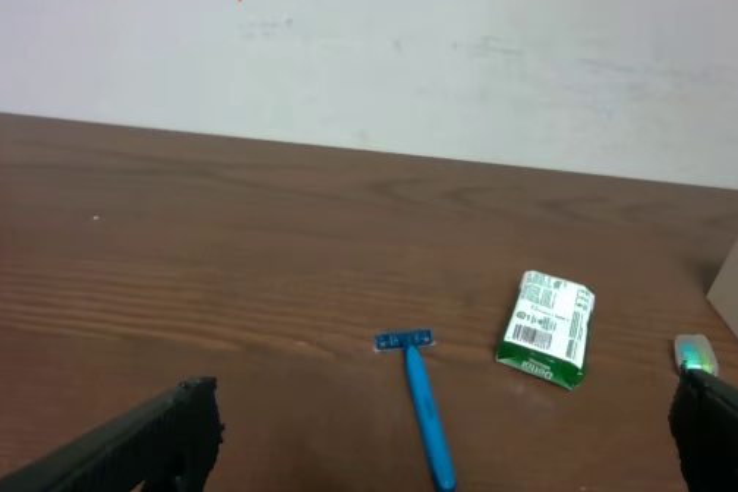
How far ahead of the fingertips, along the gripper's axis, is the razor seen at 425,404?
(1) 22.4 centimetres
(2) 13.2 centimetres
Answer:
2
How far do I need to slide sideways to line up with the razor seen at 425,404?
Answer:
0.7 centimetres to the left
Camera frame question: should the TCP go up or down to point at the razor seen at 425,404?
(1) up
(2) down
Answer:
2
